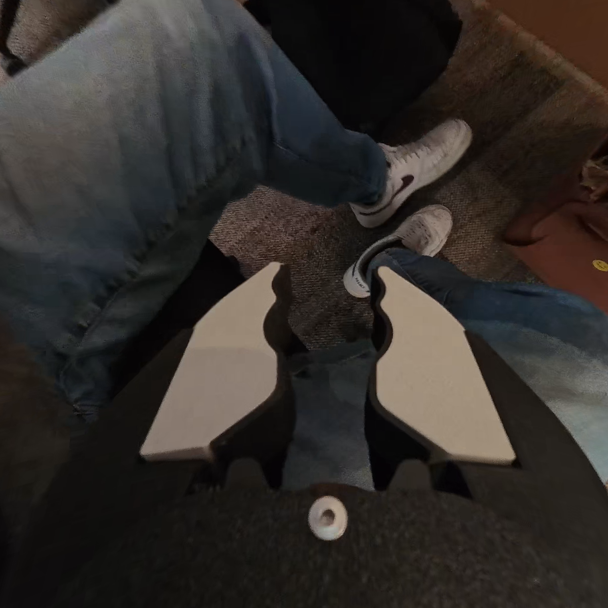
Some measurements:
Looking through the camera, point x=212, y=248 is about 16.6in away.
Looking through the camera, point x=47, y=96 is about 9.3in away.
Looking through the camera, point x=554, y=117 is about 28.1in away.
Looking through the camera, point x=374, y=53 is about 25.0in away.
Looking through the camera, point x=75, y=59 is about 9.6in away.
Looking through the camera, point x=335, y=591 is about 1.7in away.
